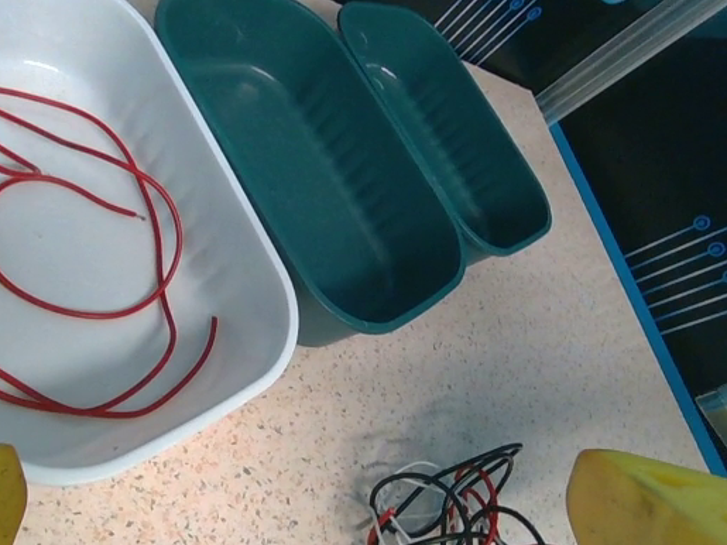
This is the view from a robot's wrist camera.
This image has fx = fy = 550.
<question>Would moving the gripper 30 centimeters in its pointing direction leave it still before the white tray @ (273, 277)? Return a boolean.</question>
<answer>false</answer>
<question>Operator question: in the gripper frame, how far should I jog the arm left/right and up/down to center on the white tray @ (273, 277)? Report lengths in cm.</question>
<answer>left: 1.1 centimeters, then down: 5.5 centimeters</answer>
